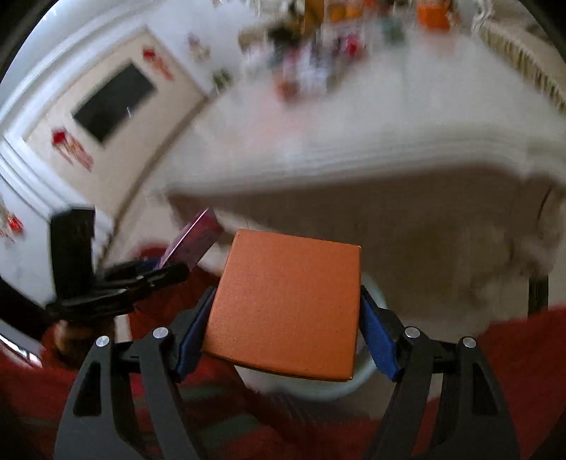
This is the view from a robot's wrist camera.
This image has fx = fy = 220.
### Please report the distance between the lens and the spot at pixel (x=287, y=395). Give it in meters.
0.359 meters

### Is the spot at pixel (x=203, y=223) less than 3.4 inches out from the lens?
no

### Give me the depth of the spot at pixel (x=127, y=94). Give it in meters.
1.927 meters

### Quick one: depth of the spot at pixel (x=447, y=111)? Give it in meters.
0.138 meters

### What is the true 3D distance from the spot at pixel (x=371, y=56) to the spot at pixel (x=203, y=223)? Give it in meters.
0.399 meters

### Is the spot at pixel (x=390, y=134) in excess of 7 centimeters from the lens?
yes

